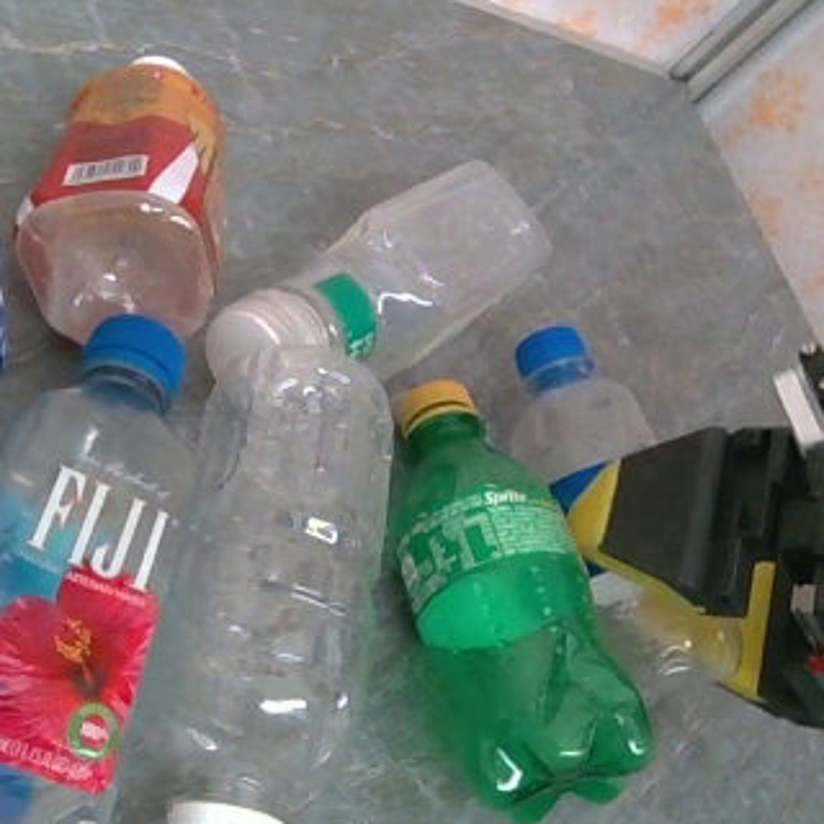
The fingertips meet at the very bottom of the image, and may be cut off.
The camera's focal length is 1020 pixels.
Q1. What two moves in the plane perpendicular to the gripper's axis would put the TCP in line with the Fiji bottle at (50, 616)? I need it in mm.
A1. 75 left and 74 down

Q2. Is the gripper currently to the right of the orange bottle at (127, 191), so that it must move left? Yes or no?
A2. yes

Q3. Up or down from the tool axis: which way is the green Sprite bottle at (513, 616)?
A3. down

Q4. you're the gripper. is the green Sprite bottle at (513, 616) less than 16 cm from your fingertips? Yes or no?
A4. no

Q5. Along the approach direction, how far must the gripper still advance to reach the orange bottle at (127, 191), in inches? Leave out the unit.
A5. 8.8

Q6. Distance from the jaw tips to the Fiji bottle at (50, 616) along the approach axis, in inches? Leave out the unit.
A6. 4.8

